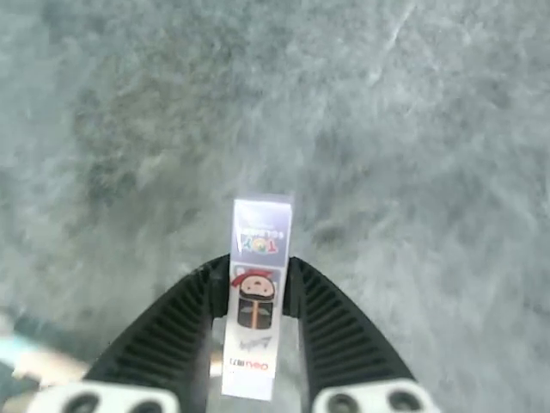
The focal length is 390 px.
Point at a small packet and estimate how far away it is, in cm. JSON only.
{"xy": [262, 218], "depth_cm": 11.9}
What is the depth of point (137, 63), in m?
0.16
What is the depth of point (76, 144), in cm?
16.5
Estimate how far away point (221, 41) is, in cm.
15.2
